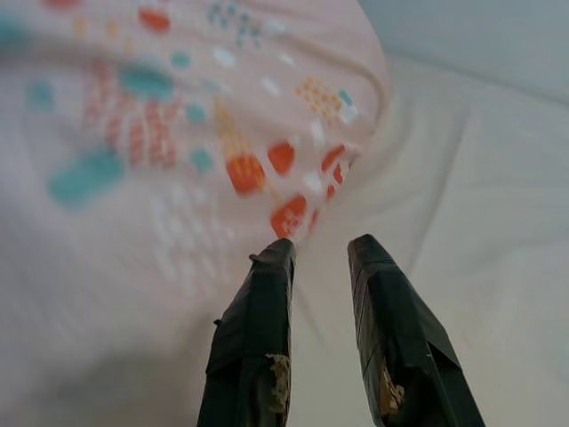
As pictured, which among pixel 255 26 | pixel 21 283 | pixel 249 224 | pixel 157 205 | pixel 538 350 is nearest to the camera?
pixel 21 283

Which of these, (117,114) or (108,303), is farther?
(117,114)

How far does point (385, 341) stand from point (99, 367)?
15.9 cm

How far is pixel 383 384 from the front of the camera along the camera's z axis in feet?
0.22

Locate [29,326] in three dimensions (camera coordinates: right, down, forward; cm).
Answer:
(-11.6, 5.4, 16.4)

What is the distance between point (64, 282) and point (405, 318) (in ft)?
0.53

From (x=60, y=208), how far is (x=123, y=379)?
88 millimetres

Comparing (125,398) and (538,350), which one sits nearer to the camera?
(125,398)

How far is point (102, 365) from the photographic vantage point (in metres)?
0.17

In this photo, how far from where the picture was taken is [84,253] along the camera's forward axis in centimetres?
17.3

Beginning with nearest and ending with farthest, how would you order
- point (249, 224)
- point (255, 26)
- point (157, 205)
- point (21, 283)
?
point (21, 283)
point (157, 205)
point (249, 224)
point (255, 26)

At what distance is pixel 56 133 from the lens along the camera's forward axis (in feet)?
0.60

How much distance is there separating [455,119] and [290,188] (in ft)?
1.36

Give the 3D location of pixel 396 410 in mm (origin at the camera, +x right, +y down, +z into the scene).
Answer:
(21, 38, 67)

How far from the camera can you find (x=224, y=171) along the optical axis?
0.757 feet

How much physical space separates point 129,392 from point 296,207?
0.17 metres

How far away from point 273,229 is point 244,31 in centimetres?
17.1

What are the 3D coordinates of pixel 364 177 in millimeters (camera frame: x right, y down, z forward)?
(98, -38, 437)

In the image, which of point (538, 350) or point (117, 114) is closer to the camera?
point (117, 114)

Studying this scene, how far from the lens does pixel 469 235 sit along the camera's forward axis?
1.194 ft

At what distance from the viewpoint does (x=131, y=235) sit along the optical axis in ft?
0.60

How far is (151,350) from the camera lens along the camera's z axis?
17.9cm

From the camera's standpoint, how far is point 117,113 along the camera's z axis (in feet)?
0.67
